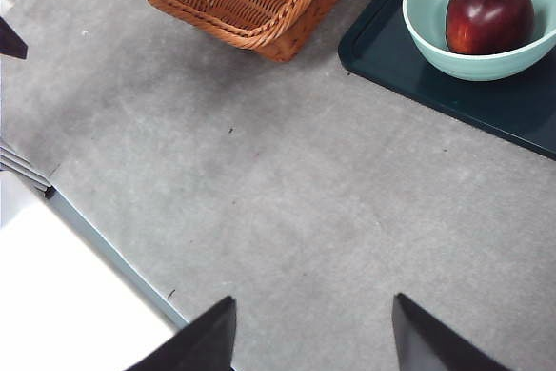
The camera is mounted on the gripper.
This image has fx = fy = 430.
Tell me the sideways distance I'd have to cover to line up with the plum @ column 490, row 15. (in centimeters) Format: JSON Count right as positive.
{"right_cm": 12.2}

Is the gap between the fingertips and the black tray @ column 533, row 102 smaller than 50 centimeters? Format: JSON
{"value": true}

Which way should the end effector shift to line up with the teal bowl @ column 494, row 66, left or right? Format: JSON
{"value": "right"}

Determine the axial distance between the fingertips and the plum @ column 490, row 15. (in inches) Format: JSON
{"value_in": 8.6}

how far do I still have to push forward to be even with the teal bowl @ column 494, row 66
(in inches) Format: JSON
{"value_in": 7.8}

